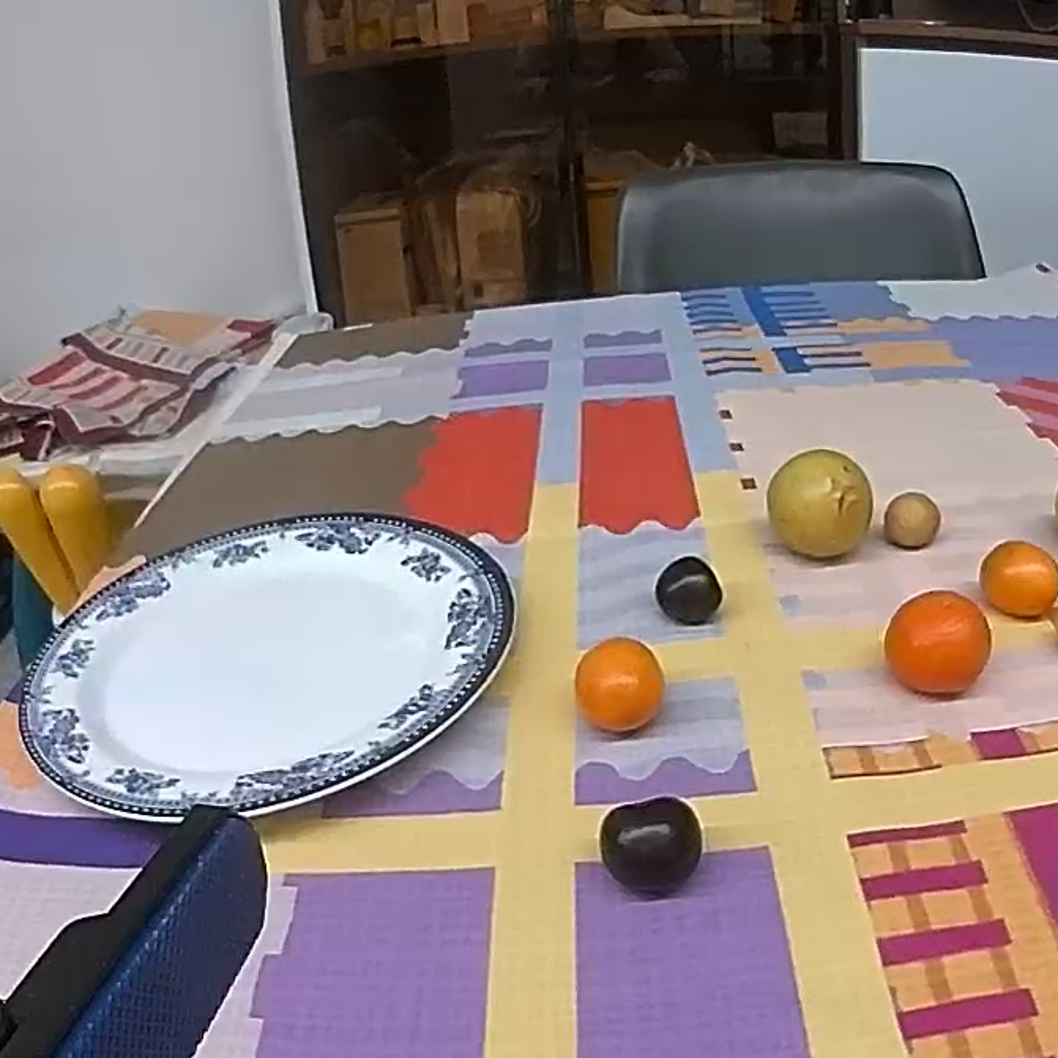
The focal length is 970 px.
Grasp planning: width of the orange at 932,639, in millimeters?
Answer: 40
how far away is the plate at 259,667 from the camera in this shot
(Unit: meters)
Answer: 0.375
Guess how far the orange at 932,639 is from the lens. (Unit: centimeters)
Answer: 33.7
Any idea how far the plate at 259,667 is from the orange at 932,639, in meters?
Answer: 0.267
